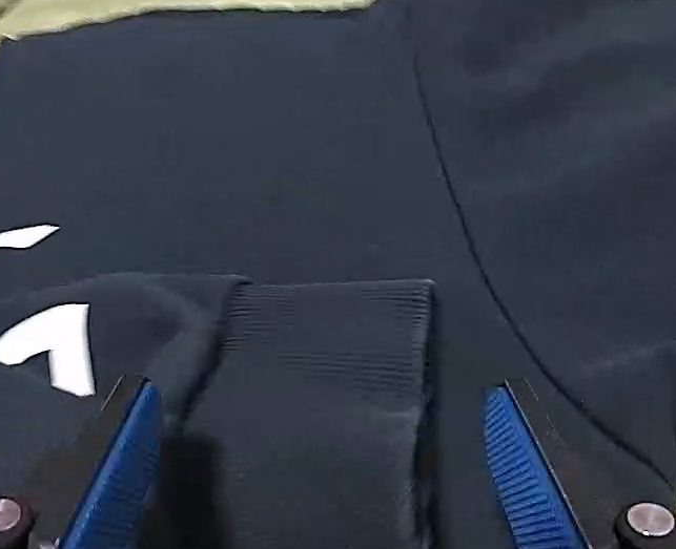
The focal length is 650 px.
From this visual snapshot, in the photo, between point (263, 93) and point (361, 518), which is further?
point (263, 93)

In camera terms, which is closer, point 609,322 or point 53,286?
point 609,322

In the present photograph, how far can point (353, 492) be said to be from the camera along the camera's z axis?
136mm

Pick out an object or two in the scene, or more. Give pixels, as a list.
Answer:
- ribbed cuff (321,416)

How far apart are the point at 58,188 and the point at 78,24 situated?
5.85 inches

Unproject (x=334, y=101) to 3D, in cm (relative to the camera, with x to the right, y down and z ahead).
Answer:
(-0.1, -6.8, 24.8)

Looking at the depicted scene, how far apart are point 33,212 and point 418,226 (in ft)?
0.521

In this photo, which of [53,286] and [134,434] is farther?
[53,286]

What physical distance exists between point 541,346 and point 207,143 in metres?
0.153

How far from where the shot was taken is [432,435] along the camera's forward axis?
15.6cm

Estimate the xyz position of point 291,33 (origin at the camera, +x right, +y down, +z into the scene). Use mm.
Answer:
(-22, -113, 290)

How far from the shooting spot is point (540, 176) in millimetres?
203

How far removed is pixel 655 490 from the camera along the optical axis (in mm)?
126

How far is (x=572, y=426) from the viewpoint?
0.144 meters

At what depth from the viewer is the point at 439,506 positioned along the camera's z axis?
0.476 ft

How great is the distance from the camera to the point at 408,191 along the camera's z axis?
0.692 ft

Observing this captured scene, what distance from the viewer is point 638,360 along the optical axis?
14.5 cm

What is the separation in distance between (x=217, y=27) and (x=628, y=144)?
0.208 meters
